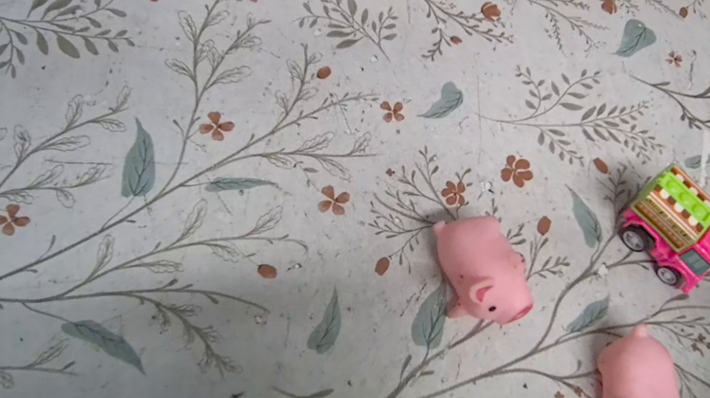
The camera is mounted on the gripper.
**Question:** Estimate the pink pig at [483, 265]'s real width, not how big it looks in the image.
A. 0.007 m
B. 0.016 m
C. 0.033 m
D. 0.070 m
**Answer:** C.

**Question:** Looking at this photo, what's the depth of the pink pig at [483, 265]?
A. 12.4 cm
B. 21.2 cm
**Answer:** B.

